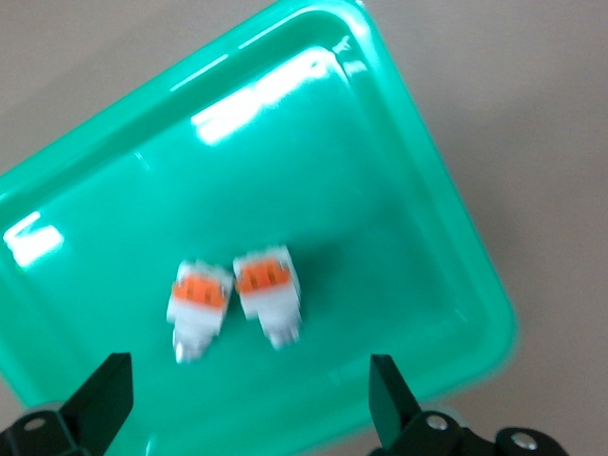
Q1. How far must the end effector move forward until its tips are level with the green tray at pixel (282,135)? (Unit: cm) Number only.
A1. 11.0

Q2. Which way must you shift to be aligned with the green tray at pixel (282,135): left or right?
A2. right

